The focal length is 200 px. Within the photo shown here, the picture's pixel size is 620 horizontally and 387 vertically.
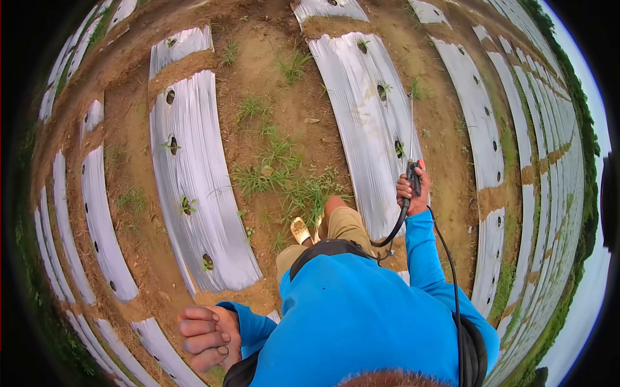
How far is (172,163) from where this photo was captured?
1.036 m

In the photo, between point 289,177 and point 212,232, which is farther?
point 289,177

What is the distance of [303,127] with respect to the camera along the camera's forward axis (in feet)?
4.298

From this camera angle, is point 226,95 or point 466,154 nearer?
point 226,95

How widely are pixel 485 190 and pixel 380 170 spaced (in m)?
1.400

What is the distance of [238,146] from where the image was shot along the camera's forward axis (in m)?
1.252

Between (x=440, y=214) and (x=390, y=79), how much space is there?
1.235 metres

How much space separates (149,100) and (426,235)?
196.5cm

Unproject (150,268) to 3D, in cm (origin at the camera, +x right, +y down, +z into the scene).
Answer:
(-148.2, 60.2, 125.1)

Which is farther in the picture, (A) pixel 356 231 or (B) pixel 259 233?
(B) pixel 259 233

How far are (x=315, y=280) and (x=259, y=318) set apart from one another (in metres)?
0.152

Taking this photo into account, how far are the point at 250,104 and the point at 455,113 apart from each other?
1872 millimetres

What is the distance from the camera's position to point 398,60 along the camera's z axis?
1.334m

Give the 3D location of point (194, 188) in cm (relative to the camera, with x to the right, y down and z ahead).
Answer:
(-74.7, -8.3, 106.8)

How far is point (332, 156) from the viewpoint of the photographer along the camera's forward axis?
4.372 feet

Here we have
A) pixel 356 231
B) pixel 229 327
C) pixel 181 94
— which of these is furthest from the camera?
pixel 181 94

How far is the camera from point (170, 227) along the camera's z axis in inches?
45.54

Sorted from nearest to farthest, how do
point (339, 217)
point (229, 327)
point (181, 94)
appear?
point (229, 327), point (339, 217), point (181, 94)

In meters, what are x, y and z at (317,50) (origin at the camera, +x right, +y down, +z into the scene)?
(0.025, -1.117, 1.143)

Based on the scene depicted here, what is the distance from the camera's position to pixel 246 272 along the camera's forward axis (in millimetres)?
1189

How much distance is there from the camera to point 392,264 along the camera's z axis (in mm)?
1341

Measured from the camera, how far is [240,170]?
1.251 meters

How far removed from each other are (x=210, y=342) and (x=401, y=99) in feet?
5.144
